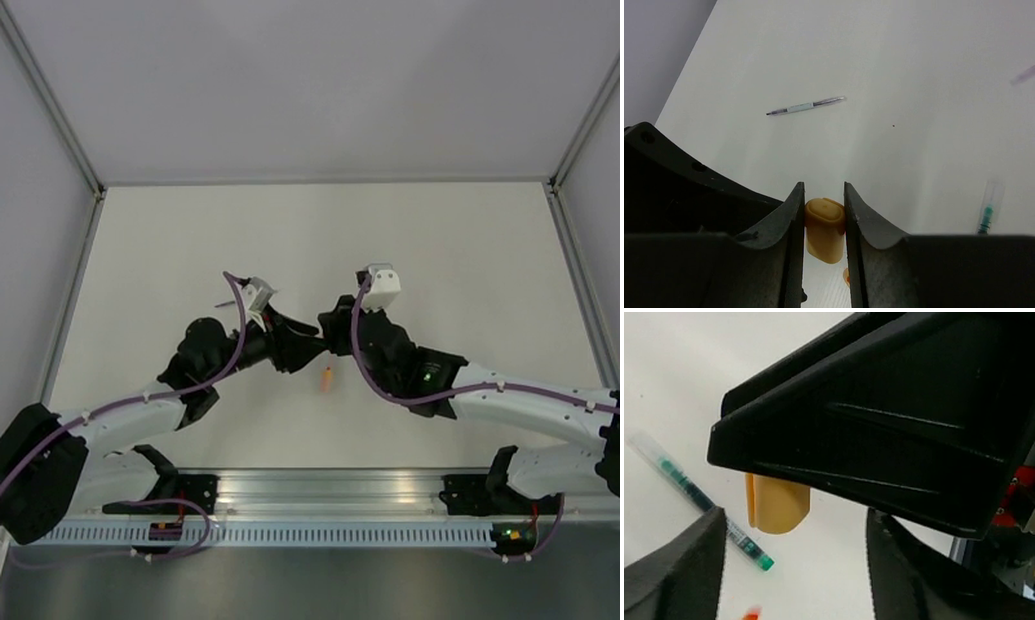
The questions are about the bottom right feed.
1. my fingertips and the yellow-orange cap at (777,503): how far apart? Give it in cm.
0.7 centimetres
